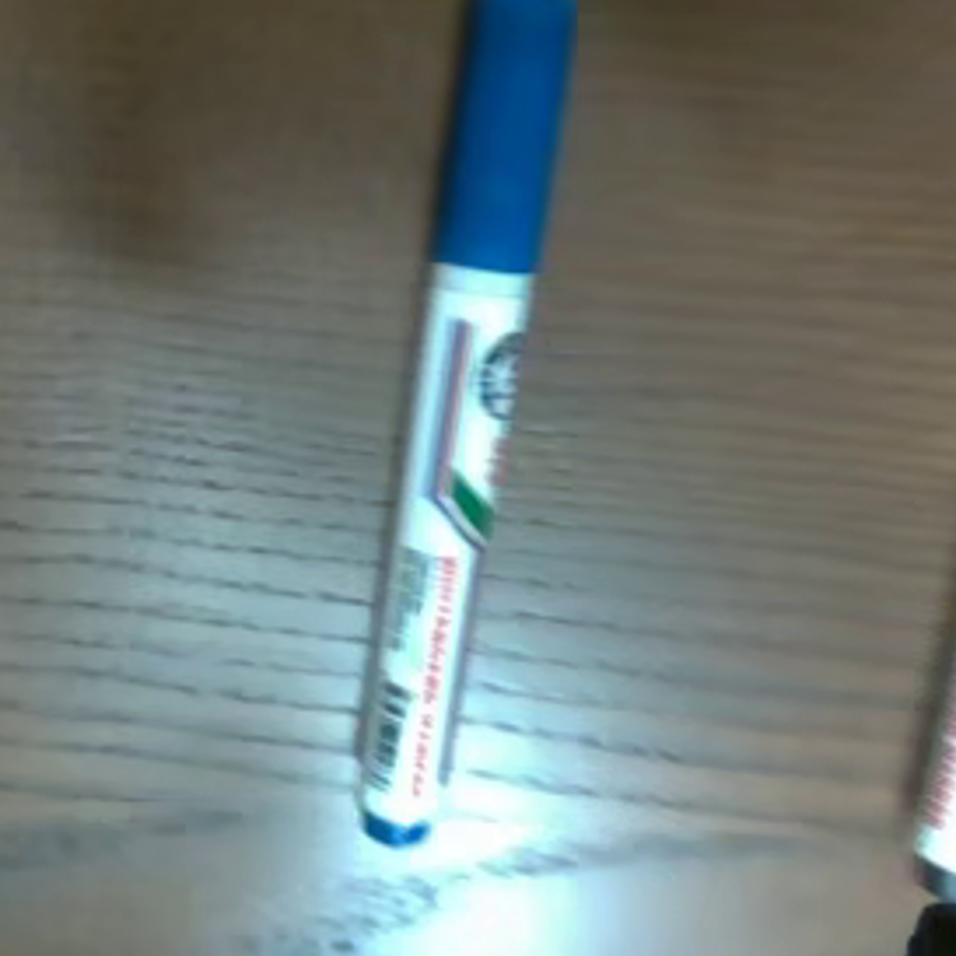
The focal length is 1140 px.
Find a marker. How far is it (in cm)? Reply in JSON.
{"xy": [520, 12], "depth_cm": 15.9}
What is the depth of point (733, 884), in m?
0.221
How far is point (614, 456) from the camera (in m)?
0.191
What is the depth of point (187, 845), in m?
0.218
